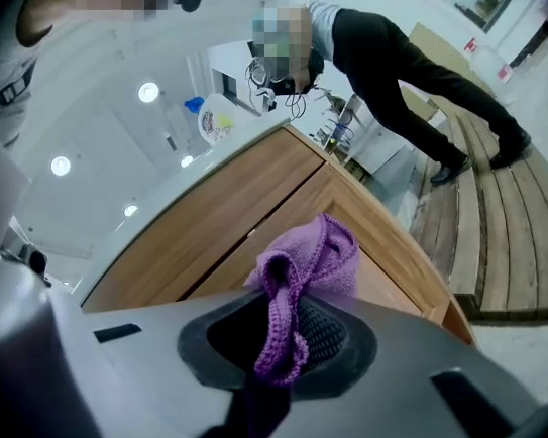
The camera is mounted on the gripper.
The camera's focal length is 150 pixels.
Euclidean the spot at x=422, y=165–the spot at x=193, y=250 (millimetres): 1364
d(the spot at x=331, y=171, the spot at x=349, y=202) (millimetres): 42
depth at the spot at x=349, y=202 (millimetres): 152
